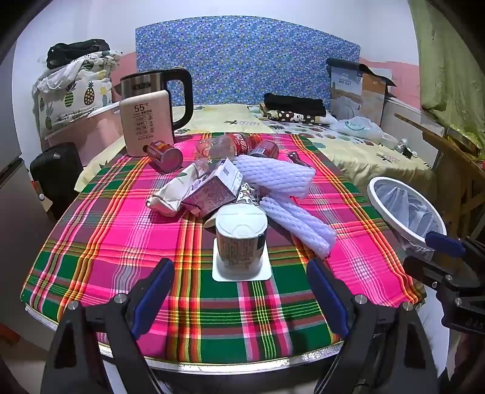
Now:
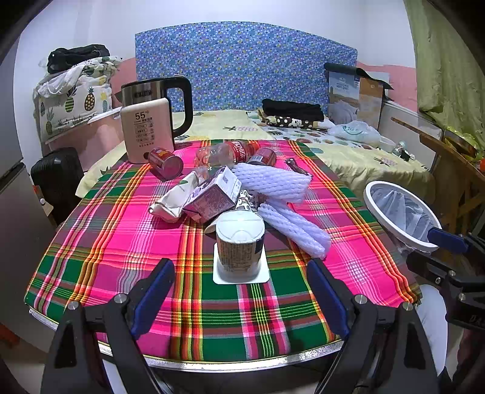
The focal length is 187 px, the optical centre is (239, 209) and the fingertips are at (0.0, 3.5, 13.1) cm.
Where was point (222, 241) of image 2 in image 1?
[221, 236]
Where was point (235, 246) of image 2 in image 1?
[235, 242]
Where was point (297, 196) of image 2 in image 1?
[300, 190]
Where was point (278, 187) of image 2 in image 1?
[281, 180]
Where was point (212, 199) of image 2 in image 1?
[212, 192]
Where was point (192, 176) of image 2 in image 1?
[191, 168]
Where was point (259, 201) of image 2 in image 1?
[261, 195]
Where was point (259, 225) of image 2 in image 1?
[261, 219]
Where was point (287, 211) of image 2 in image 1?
[290, 205]
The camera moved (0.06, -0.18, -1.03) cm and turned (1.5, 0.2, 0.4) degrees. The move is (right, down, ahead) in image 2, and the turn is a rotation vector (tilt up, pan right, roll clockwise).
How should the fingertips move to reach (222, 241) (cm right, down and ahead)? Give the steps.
Same point in image 1: (221, 236)
Lens distortion: small
Without the rotation = (221, 236) rotated by (-1.5, -0.2, -0.4) degrees = (220, 241)
Disparity in x = 220 − 222 = -2 px, too small to triangulate
Depth by eye ≈ 16.2 cm
Right of the camera = (x − centre x) × depth / focal length = (222 − 239) × 16.2 / 187 = -1.5 cm
Down from the camera = (y − centre y) × depth / focal length = (241 − 209) × 16.2 / 187 = 2.8 cm
Offset = (right, down, depth) − fingertips = (-1.5, 2.8, 16.2) − (0.0, 3.5, 13.1) = (-1.5, -0.7, 3.1) cm
Would closing now pinch that exact spot? no
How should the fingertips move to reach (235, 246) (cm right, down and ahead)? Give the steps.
Same point in image 1: (235, 242)
Lens distortion: small
Without the rotation = (235, 242) rotated by (-1.5, -0.2, -0.4) degrees = (235, 247)
Disparity in y = 247 − 246 = 1 px, too small to triangulate
Depth by eye ≈ 16.1 cm
Right of the camera = (x − centre x) × depth / focal length = (235 − 239) × 16.1 / 187 = -0.3 cm
Down from the camera = (y − centre y) × depth / focal length = (246 − 209) × 16.1 / 187 = 3.2 cm
Offset = (right, down, depth) − fingertips = (-0.3, 3.2, 16.1) − (0.0, 3.5, 13.1) = (-0.3, -0.3, 3.0) cm
Would closing now pinch that exact spot? no
